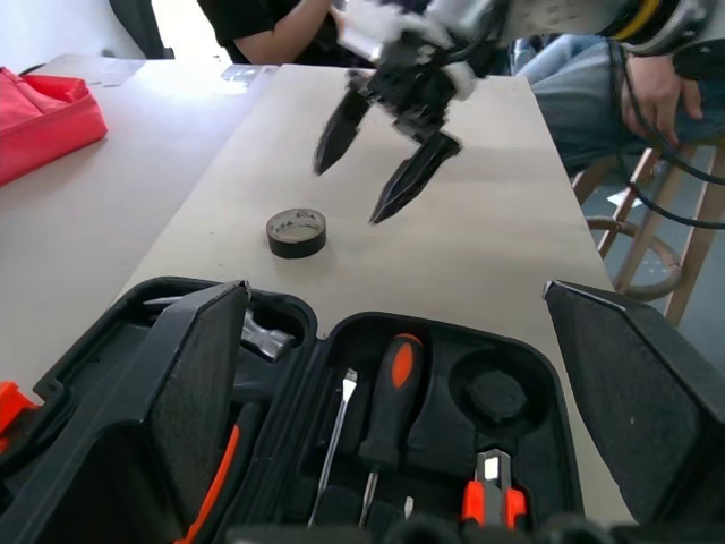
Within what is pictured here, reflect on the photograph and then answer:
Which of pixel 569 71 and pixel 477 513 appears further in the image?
pixel 569 71

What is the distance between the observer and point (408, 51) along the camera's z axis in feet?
0.93

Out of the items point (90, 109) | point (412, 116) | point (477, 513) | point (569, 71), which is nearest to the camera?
point (477, 513)

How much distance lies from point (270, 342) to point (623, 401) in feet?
0.72

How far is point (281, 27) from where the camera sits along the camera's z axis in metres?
0.92

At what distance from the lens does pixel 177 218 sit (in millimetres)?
384

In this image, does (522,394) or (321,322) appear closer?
(522,394)

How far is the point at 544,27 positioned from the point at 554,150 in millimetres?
211

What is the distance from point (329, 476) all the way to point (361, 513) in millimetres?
24

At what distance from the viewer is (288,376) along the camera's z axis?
24.6 centimetres

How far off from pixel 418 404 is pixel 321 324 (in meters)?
0.09

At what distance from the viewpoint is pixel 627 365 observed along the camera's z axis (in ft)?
0.24

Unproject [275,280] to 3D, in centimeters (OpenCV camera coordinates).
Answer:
(-6.5, 0.7, 34.0)

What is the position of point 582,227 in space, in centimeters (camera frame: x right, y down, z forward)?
(19.7, -3.9, 39.4)

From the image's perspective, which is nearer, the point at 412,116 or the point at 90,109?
the point at 412,116

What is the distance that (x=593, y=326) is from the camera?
0.273 ft

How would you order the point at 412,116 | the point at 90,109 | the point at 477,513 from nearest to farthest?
the point at 477,513, the point at 412,116, the point at 90,109

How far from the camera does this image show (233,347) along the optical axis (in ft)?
0.30

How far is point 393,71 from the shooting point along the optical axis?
0.953 feet

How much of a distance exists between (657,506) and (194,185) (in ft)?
1.36

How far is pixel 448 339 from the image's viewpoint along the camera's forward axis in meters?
0.27

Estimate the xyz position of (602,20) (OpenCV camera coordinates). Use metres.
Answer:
(0.169, -0.177, 0.310)

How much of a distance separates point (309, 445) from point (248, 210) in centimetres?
24.3
